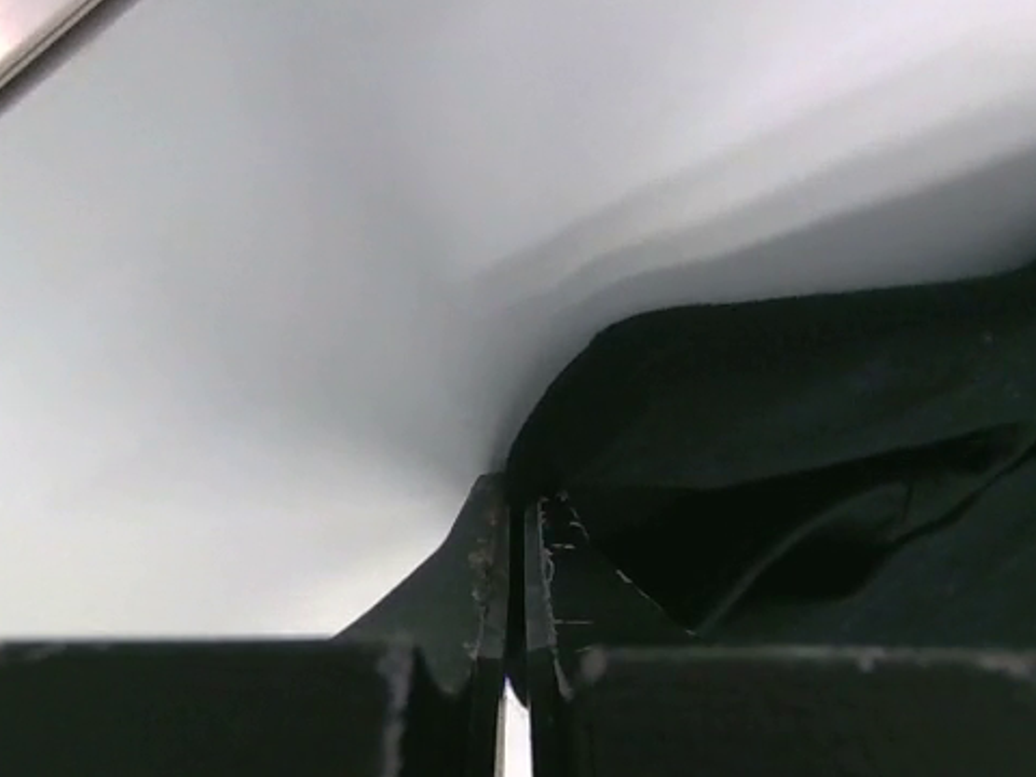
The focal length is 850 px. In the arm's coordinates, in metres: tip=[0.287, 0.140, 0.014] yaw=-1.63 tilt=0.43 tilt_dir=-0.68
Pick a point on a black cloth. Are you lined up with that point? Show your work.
Black cloth: pixel (963, 465)
Where the gripper would land: (511, 482)
Offset right in the picture ≈ 0.088 m
Offset up in the picture ≈ -0.006 m (as if seen from straight overhead; perspective puts the point's pixel above the landing spot)
Picture right, in the arm's axes = (cos(yaw), sin(yaw)) = (cos(-1.63), sin(-1.63)) = (-0.059, -0.998)
Picture up, in the arm's axes = (-sin(yaw), cos(yaw)) = (0.998, -0.059)
Move = offset right × picture right + offset up × picture up = 0.088 × (-0.059, -0.998) + (-0.006) × (0.998, -0.059) = (-0.011, -0.087) m
Goal = tip + move = (0.287, 0.140) + (-0.011, -0.087) = (0.276, 0.053) m
Distance to move = √((-0.011)² + (-0.087)²) = 0.088 m
Lined up (within 0.02 m)? 0.088 ≥ 0.02, so no
